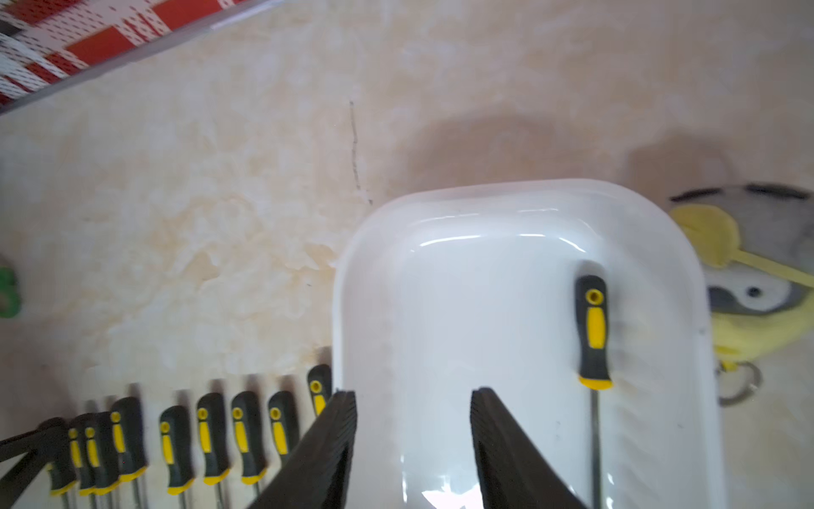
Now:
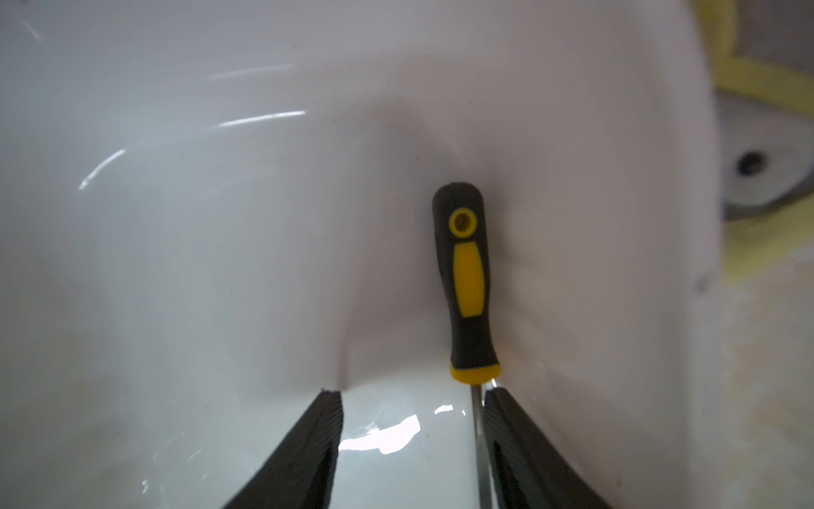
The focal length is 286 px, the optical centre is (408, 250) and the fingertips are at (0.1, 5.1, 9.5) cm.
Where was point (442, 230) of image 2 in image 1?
[581, 299]
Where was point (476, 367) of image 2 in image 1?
[595, 379]
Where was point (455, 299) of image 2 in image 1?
[586, 337]
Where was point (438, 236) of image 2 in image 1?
[578, 302]
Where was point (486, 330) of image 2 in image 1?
[604, 358]
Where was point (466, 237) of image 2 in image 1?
[596, 304]
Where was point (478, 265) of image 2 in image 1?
[602, 320]
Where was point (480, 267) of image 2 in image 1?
[603, 321]
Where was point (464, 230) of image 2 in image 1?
[594, 300]
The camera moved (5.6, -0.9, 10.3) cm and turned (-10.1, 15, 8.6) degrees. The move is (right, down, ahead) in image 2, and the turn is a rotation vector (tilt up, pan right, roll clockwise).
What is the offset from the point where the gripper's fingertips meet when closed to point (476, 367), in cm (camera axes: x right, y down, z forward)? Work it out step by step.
Same point in image 1: (595, 379)
Lens distortion: small
With the camera's turn undone = (595, 379) rotated by (10.1, -15, -8.6) degrees = (506, 292)
Shift in y = 292 - 367 = -75 px
Pixels from centre = 292 - 250 = 42 px
Depth = (focal length * move down - pixels from centre * move ahead) / shift = (286 * (-0.9) - 42 * 10.3) / (-75) = (-257.4 - 432.6) / (-75) = -690 / (-75) = 9.2 cm
Right of the camera ≈ 2.2 cm
Down from the camera ≈ 3.5 cm
From the fingertips = (right, down, depth) - fingertips = (2.2, 3.5, 9.2) - (0.1, 5.1, 9.5) = (2.1, -1.6, -0.3) cm
Between the fingers? maybe
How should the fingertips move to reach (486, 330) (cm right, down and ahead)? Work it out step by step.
Same point in image 1: (604, 358)
Lens distortion: small, but non-square pixels can throw off triangulation
Depth ≈ 9.4 cm
Right of the camera ≈ 2.6 cm
Down from the camera ≈ 2.4 cm
From the fingertips = (right, down, depth) - fingertips = (2.6, 2.4, 9.4) - (0.1, 5.1, 9.5) = (2.5, -2.7, -0.1) cm
Between the fingers? no
